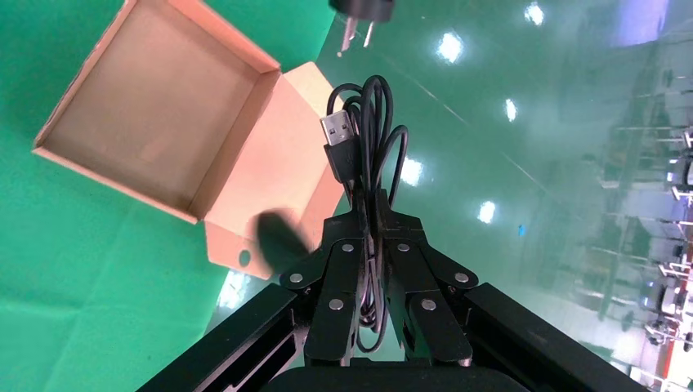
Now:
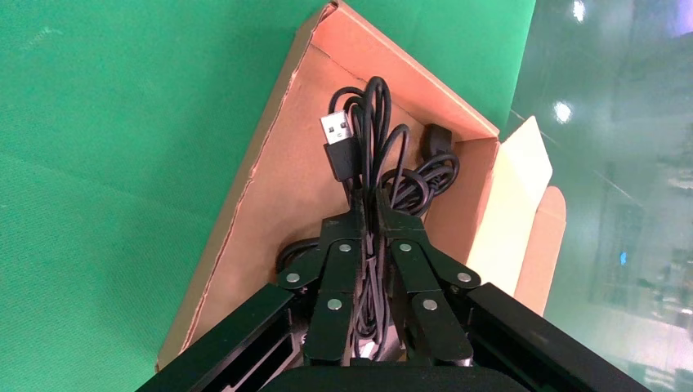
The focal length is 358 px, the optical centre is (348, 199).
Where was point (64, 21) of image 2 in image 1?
out of view
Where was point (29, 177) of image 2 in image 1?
out of view
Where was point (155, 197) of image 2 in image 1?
[53, 55]
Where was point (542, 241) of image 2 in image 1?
hidden
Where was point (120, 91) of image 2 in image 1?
out of view
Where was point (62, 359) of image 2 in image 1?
out of view
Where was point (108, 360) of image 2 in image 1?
[21, 137]
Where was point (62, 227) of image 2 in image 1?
out of view
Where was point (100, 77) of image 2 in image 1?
out of view
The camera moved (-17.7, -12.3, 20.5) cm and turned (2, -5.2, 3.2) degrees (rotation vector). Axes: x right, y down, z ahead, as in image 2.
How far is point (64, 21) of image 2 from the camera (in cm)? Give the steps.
Match in image 1: out of view, so can't triangulate
Depth ≈ 18.1 cm
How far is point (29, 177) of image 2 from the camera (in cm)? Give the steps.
Match in image 1: out of view, so can't triangulate
Depth ≈ 17.6 cm
